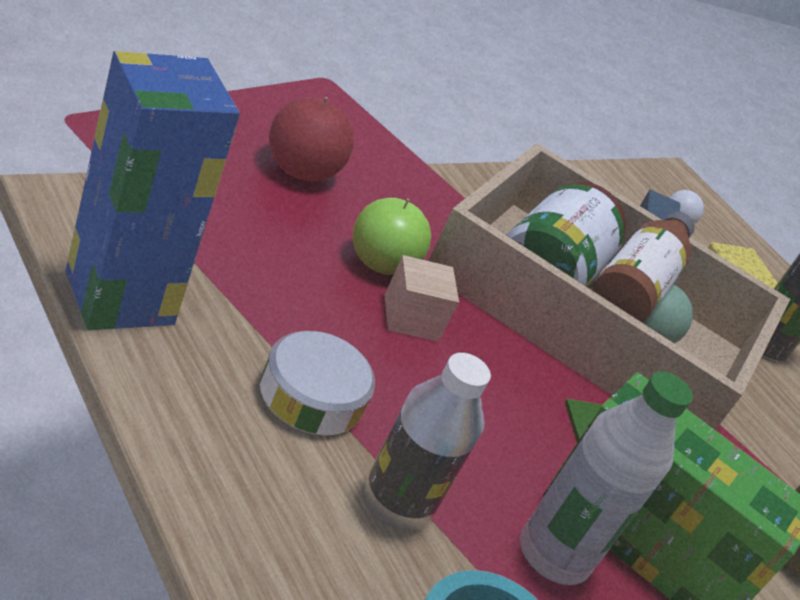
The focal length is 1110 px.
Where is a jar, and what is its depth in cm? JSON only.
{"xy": [574, 230], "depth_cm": 102.4}
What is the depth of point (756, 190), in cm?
300.4
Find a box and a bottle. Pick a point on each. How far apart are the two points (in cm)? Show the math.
Box: pixel (148, 188), depth ≈ 77.2 cm
Bottle: pixel (427, 445), depth ≈ 75.1 cm
Gap in the image plane ≈ 26.0 cm
Depth gap = 77.2 - 75.1 = 2.1 cm
Straight-line distance = √(gap in the image plane² + depth gap²) = √(26.0² + 2.1²) = 26.1 cm
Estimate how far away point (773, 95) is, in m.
3.593
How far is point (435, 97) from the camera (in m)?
2.755
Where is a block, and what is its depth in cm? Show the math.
Location: (421, 298)
Edges: (412, 335), (430, 262)
Apparent size = √((430 - 412)² + (335 - 262)²) = 75 px
Real size ≈ 6.6 cm
Depth = focal length · real size / apparent size = 1110 · 6.6 / 75 = 97.7 cm
